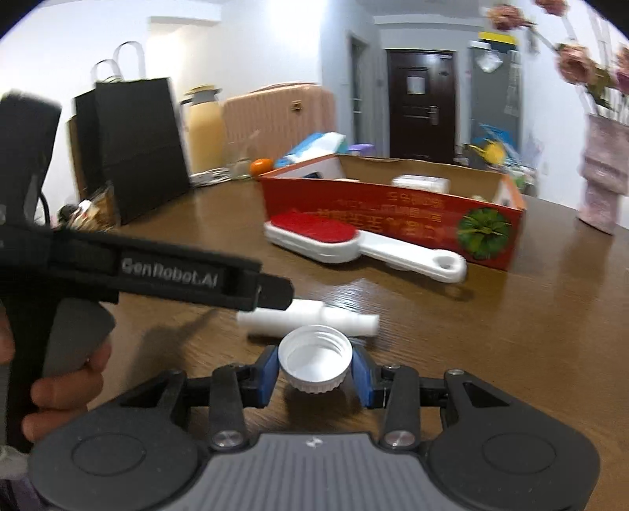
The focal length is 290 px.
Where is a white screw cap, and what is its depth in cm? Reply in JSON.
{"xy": [314, 359], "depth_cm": 14.1}
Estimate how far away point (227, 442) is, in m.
0.054
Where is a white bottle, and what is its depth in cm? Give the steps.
Pixel: (311, 317)
Endpoints: (236, 318), (379, 317)
Span in the image = sqrt((379 - 236)**2 + (318 - 317)**2) = 143 px
True span ~ 9.9 cm
Depth = focal length * true span / span in the image = 290 * 9.9 / 143 = 20.1 cm
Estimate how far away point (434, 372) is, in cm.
17.1
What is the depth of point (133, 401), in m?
0.066
